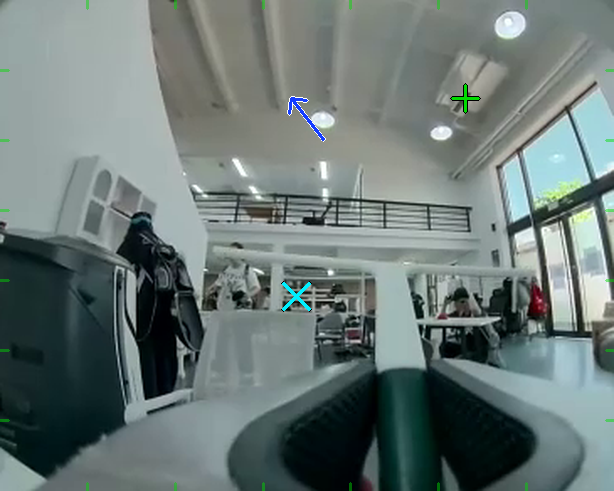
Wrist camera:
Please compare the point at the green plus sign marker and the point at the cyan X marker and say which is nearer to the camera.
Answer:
the point at the green plus sign marker
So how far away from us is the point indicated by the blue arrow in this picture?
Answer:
6.1 m
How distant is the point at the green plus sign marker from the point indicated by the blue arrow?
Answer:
4.2 m
